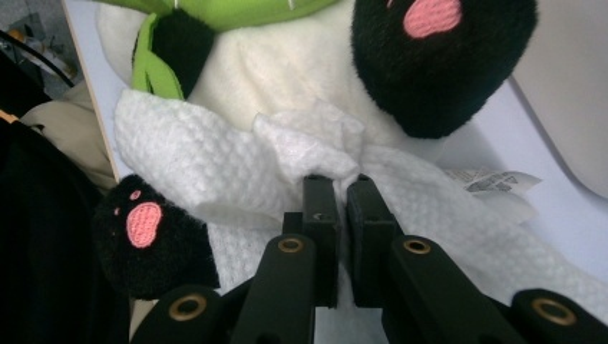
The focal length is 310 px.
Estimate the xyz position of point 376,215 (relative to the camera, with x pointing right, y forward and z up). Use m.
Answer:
(0.018, 0.078, -0.011)

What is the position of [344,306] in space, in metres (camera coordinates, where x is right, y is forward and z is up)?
(0.011, 0.084, -0.036)

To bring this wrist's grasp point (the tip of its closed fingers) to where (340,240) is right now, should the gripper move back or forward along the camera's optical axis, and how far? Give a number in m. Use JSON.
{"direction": "back", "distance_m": 0.025}

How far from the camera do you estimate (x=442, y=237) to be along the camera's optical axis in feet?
0.335

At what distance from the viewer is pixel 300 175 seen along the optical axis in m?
0.107

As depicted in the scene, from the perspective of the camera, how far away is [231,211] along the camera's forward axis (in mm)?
91

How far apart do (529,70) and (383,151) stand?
0.134m

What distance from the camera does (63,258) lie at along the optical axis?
276mm

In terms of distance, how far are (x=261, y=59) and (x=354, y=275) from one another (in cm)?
9.9

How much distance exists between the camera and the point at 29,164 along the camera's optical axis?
0.293 meters

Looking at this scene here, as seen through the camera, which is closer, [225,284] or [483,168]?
[225,284]

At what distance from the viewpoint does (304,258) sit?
0.216 feet

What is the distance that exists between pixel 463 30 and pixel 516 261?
0.241ft

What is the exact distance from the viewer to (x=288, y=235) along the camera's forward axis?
0.244 feet

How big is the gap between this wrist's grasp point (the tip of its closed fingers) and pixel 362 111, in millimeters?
38

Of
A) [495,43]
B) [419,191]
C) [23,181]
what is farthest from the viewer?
[23,181]

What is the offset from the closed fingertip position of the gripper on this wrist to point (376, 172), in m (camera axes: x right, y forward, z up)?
(0.018, 0.005, 0.006)

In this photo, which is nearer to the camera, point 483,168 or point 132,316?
point 483,168

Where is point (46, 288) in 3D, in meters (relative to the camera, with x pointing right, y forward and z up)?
(-0.218, 0.262, -0.099)

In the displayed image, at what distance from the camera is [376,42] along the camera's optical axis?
8.8cm

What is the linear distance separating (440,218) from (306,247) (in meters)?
0.057

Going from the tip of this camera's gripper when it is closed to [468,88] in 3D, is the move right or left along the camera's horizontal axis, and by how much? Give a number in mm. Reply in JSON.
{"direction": "right", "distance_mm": 36}

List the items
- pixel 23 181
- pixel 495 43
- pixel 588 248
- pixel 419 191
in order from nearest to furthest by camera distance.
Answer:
pixel 495 43, pixel 419 191, pixel 588 248, pixel 23 181

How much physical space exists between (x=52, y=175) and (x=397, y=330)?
0.354 m

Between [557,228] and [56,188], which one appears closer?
[557,228]

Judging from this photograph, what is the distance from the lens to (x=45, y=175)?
11.62 inches

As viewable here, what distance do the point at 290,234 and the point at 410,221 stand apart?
0.049 metres
